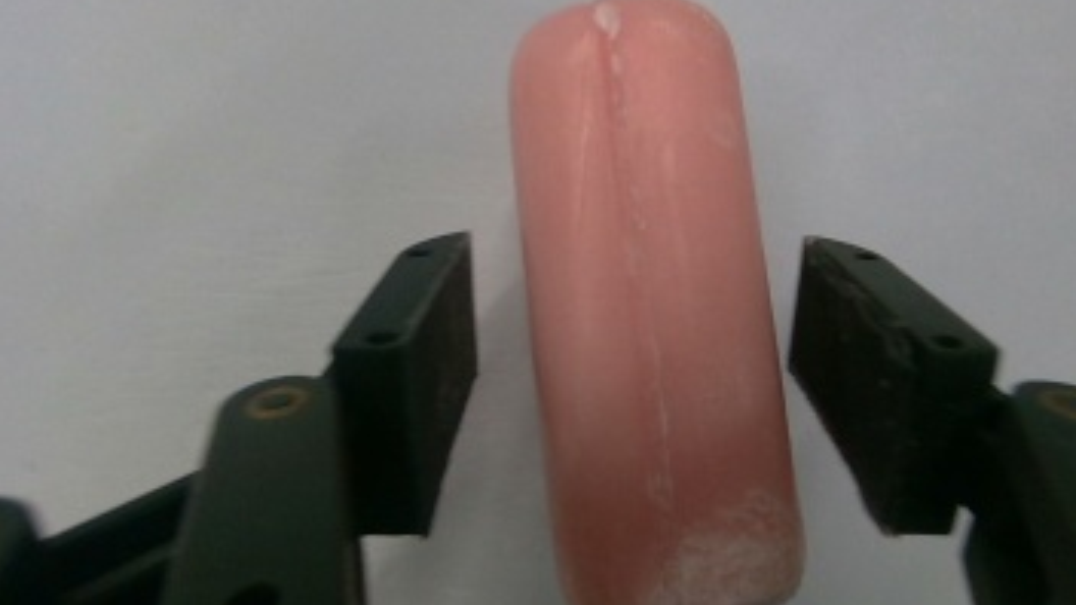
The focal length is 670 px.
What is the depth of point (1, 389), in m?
0.122
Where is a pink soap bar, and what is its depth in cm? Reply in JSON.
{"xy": [670, 481], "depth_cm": 7.4}
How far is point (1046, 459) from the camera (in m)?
0.062
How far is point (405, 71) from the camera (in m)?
0.133
